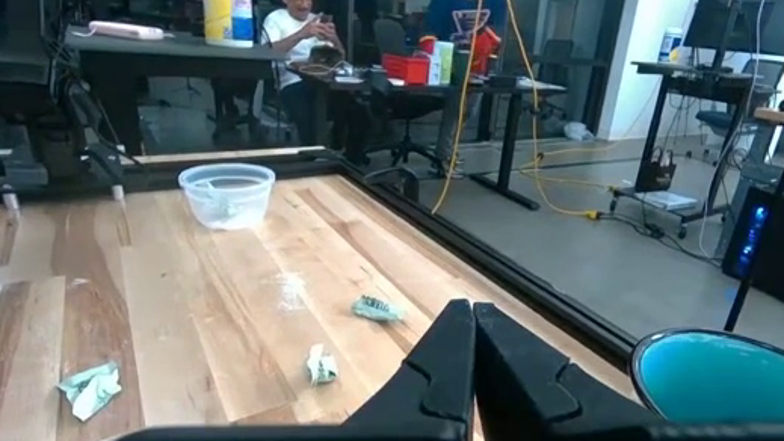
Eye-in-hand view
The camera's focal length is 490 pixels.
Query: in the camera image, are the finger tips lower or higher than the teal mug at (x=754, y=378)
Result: Higher.
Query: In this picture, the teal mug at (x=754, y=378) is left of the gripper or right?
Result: Right.
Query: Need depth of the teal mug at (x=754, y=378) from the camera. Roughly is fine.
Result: 242 mm.
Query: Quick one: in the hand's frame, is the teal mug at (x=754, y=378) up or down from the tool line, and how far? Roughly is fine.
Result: 97 mm down.
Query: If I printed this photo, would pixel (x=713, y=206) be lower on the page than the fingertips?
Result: No.
